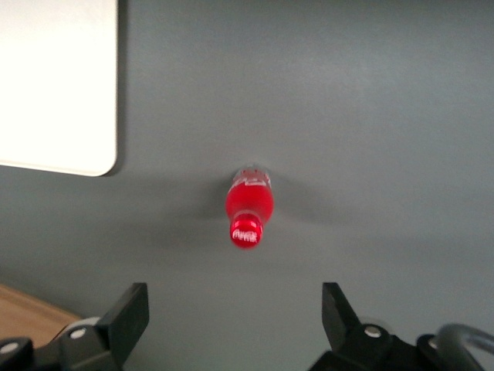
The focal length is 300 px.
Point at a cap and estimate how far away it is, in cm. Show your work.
Pixel: (245, 227)
Opposite edges: (246, 212), (246, 248)
Span in the image = 248 - 212 = 36 px
Real span ~ 2.9 cm
Distance = focal length * real span / span in the image = 300 * 2.9 / 36 = 24.2 cm
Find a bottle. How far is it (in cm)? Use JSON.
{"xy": [249, 205], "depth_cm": 27.0}
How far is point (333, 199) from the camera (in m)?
0.414
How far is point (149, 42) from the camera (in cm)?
37.6
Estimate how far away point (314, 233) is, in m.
0.426
